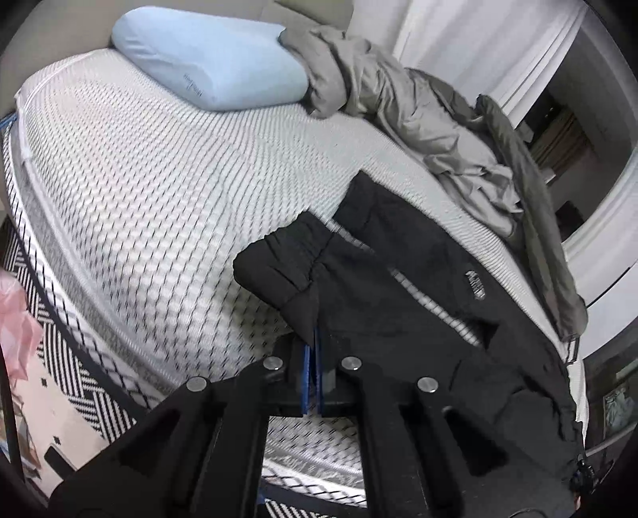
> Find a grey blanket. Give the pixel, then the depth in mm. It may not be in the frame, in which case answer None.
(419,119), 594 millimetres
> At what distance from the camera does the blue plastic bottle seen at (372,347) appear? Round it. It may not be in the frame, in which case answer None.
None
